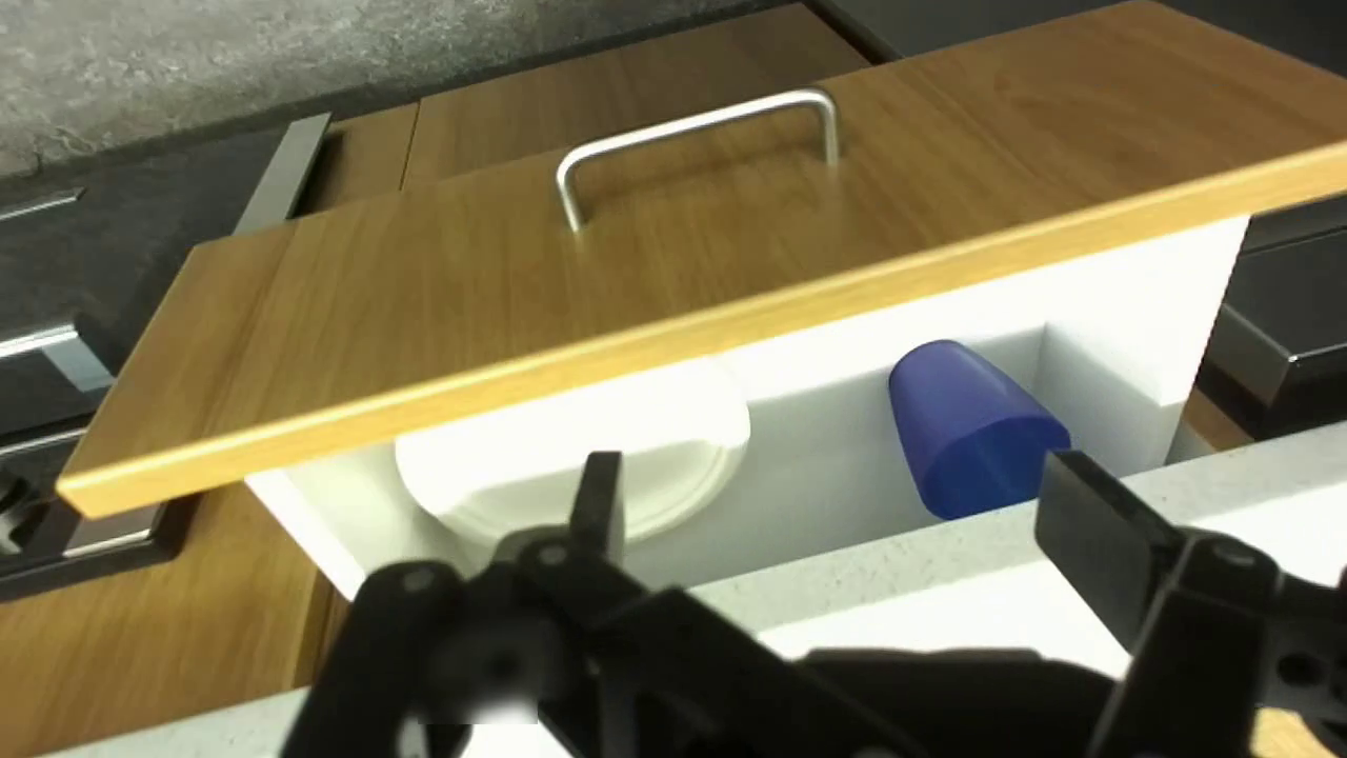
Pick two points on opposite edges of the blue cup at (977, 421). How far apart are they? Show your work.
Physical size: about 6.4 cm
Opposite edges: (899, 441), (1042, 406)
Apparent size = sqrt((1042 - 899)^2 + (441 - 406)^2) = 147 px
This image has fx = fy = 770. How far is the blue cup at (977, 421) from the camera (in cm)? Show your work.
Distance = focal length * physical size / apparent size = 770 * 6.4 / 147 = 33.5 cm
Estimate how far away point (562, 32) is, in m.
0.986
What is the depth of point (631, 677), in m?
0.092
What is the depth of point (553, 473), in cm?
36.2
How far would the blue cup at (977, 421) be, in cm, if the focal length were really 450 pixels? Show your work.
Distance = focal length * physical size / apparent size = 450 * 6.4 / 147 = 19.6 cm
